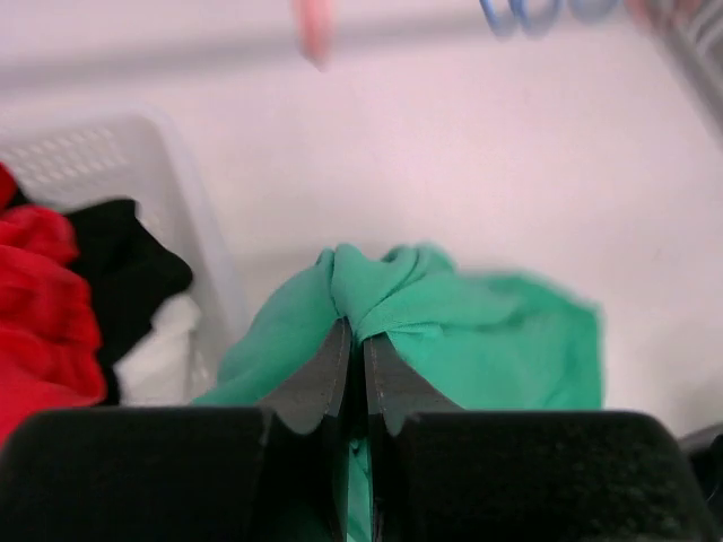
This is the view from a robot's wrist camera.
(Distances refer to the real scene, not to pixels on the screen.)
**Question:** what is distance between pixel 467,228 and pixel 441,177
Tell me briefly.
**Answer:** Roughly 6.4 cm.

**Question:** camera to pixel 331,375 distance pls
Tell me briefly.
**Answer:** 9.6 cm or so.

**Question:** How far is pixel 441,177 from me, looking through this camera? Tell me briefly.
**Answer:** Approximately 48.2 cm.

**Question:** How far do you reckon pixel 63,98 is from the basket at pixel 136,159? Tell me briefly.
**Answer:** Somewhere around 17.6 cm.

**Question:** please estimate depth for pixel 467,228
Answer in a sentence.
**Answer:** I'd say 46.6 cm.

